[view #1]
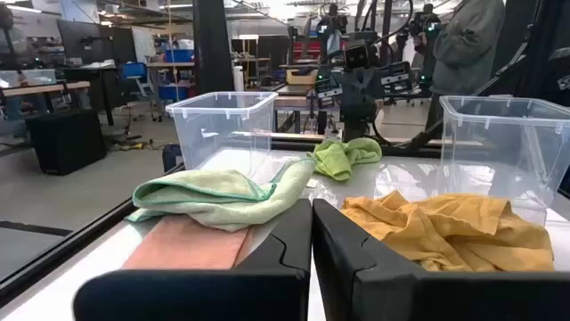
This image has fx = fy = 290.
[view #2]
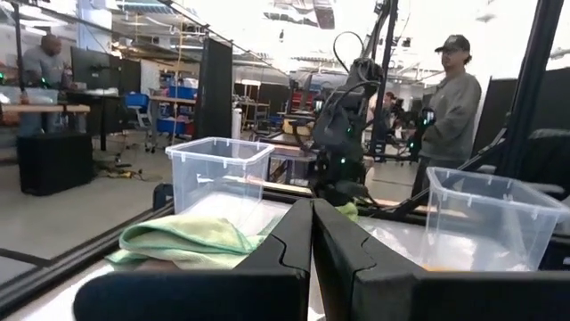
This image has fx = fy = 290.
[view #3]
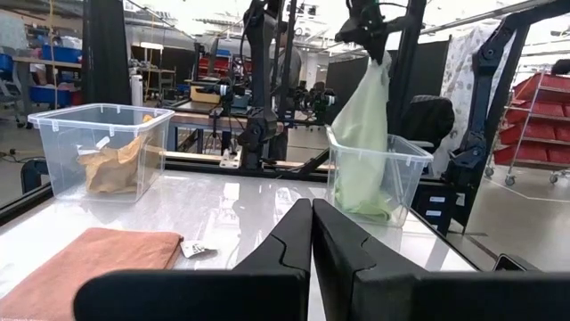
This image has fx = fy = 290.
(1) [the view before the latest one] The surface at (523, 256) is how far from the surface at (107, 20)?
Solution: A straight line from the surface at (107, 20) to the surface at (523, 256) would be 6.36 m long.
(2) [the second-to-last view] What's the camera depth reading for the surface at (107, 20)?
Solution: In camera coordinates, the surface at (107, 20) has a depth of 5.03 m.
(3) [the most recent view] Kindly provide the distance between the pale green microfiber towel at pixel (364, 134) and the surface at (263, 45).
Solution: A string stretched from the pale green microfiber towel at pixel (364, 134) to the surface at (263, 45) would measure 0.33 m.
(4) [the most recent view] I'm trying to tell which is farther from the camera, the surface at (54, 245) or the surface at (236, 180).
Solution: Of the surface at (54, 245) and the surface at (236, 180), the camera is farther from the surface at (236, 180).
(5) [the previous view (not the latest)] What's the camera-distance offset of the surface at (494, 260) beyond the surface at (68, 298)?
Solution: From the viewpoint, the surface at (494, 260) is farther than the surface at (68, 298) by approximately 0.12 m.
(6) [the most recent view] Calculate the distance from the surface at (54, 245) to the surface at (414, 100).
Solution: The surface at (414, 100) lies at a distance from the surface at (54, 245) of about 2.90 m.
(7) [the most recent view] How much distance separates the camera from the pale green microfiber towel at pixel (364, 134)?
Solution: As far as I can tell, the pale green microfiber towel at pixel (364, 134) is 0.56 m from the camera.
